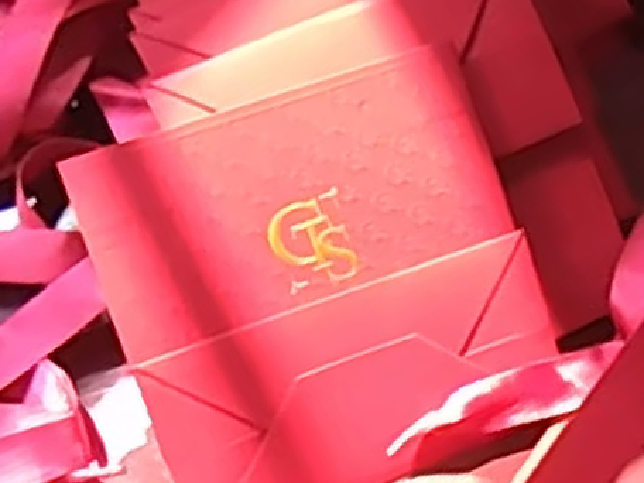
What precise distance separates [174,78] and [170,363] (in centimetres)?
9.8

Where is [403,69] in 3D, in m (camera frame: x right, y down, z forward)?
(0.028, -0.059, 0.375)

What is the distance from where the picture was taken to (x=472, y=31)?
388mm

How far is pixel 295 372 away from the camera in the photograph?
0.368 meters

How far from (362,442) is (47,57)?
0.618 ft

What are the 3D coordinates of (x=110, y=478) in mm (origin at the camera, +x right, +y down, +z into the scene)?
(-73, 82, 385)

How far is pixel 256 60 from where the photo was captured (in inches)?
15.17

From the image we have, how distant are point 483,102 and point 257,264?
98 mm

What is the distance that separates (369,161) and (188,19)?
8.5cm

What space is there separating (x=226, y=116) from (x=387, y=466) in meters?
0.131

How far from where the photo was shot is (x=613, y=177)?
41.1 cm

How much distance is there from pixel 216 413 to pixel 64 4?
0.173m

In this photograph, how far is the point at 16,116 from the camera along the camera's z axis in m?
0.426

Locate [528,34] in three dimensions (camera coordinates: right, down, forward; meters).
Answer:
(0.074, -0.074, 0.389)

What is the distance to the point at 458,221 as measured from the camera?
37.9 centimetres

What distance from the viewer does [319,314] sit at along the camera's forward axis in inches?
14.54

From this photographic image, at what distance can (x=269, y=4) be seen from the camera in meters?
0.396

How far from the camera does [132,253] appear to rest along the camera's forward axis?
36.6cm
